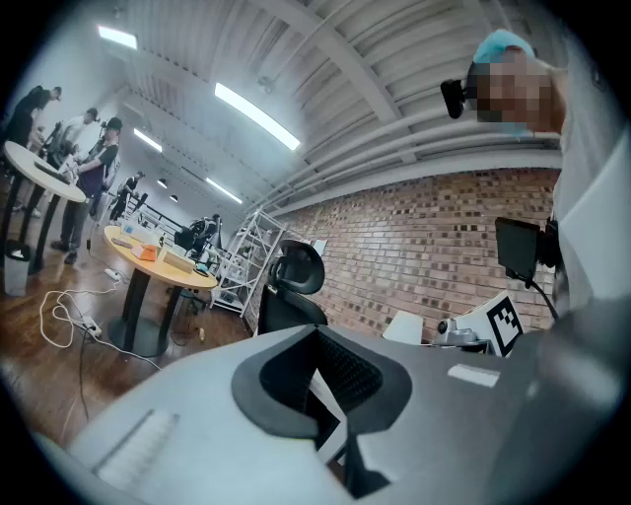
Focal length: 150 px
Query: Distance from camera: which is greater, the spot at (212, 321) or the spot at (216, 291)?
Result: the spot at (216, 291)
Query: depth from camera for the spot at (393, 153)
Answer in cm.
Result: around 125 cm
Query: Please report the distance between the lens and the spot at (299, 121). Answer in cm.
Result: around 171 cm
Query: Distance between the spot at (216, 291) and the spot at (393, 153) please
Answer in cm.
Result: around 312 cm
